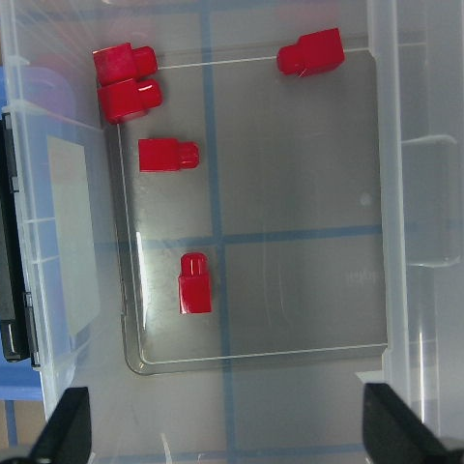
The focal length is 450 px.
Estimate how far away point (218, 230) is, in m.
0.467
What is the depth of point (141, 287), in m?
0.472
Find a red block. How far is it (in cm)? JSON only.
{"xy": [316, 53], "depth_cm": 42.4}
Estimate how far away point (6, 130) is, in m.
0.305
